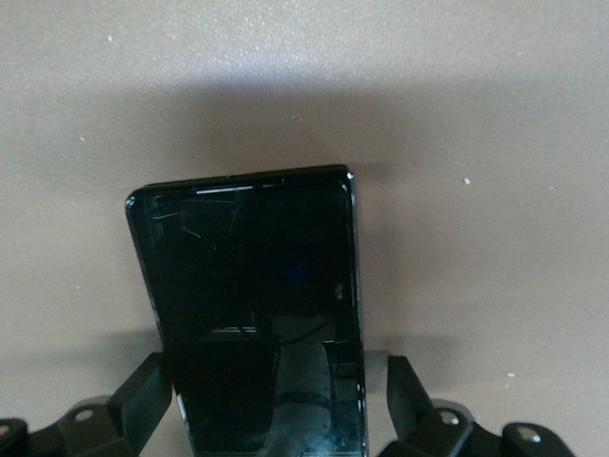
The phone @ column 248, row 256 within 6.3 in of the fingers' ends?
yep
